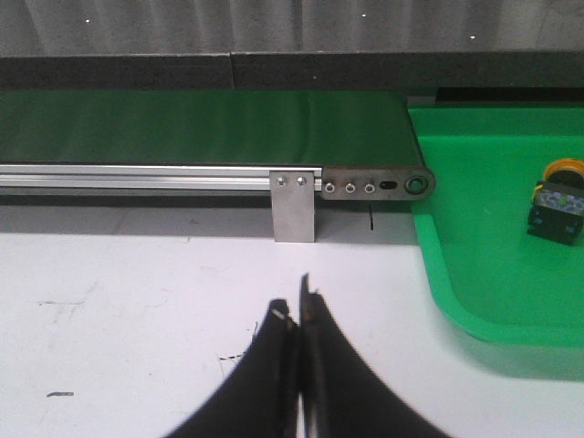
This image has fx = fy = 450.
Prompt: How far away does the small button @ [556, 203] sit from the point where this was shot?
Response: 0.345 metres.

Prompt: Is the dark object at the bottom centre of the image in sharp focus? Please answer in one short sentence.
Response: No, it appears blurred.

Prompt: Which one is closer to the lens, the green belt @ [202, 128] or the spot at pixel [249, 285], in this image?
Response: The spot at pixel [249, 285].

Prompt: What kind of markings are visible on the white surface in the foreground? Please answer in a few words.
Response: Small dark scuffs and short lines

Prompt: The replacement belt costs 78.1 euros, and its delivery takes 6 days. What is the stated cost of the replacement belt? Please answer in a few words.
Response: 78.1 euros

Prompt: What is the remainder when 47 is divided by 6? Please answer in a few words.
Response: The remainder is 5

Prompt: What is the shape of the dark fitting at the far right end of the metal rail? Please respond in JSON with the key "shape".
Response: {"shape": "round"}

